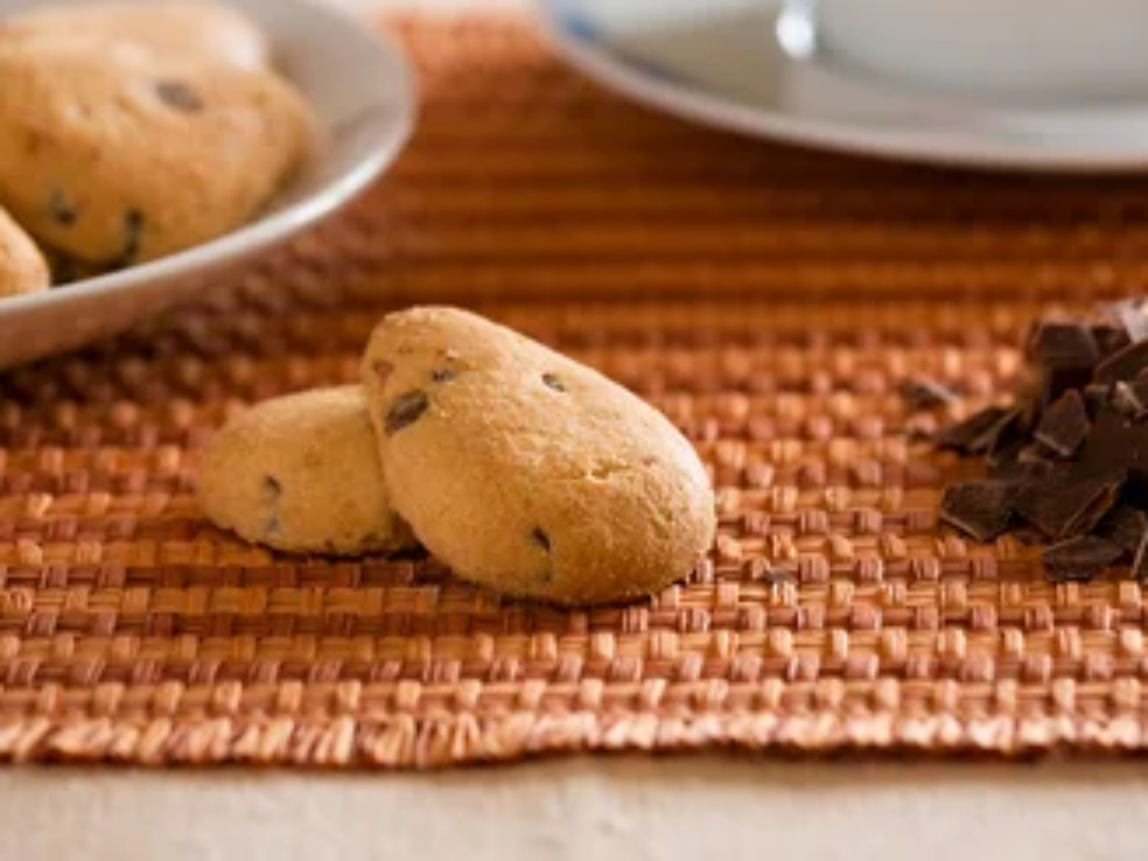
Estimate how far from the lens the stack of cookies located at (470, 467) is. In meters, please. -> Approximately 0.444 m.
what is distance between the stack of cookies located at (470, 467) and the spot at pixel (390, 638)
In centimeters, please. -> Roughly 2.1 cm.
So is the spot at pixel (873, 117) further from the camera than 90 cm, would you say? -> no
